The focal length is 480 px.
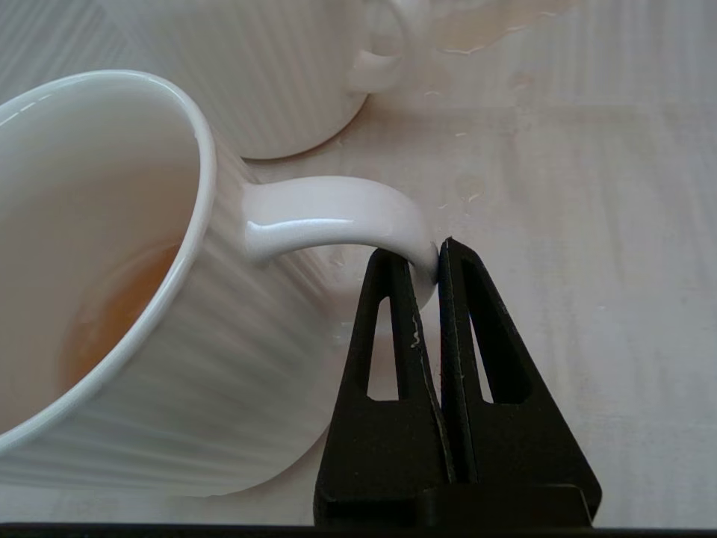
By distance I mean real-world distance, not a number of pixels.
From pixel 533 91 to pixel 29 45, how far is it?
302 mm

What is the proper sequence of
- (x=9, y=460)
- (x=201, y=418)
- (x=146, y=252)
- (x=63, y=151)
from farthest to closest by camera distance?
1. (x=146, y=252)
2. (x=63, y=151)
3. (x=201, y=418)
4. (x=9, y=460)

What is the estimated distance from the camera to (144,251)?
6.34 inches

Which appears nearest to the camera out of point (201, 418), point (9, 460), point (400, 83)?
point (9, 460)

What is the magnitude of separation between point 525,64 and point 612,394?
0.166m

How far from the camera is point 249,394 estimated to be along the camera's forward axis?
12.0 cm

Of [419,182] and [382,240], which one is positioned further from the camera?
[419,182]

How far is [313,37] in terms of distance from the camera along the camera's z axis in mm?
182

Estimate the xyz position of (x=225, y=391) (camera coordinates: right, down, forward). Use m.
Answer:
(-0.030, 0.028, 0.112)

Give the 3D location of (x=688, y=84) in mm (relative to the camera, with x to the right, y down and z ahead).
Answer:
(156, -87, 213)

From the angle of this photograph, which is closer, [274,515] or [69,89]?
[69,89]

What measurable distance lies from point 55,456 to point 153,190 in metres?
0.079

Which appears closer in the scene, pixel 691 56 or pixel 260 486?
pixel 260 486

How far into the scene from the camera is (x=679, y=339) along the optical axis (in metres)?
0.163

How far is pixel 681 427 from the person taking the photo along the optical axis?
0.494 feet

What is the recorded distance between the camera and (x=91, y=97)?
0.397 feet

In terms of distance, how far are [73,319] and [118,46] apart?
20.6 centimetres

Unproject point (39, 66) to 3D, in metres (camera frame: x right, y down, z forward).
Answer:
(-0.189, -0.121, 0.295)

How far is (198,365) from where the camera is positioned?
101mm

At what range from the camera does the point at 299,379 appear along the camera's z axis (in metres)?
0.136

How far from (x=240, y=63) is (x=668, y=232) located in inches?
7.06

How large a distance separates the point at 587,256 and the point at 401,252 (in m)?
0.108

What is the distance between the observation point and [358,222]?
106 millimetres
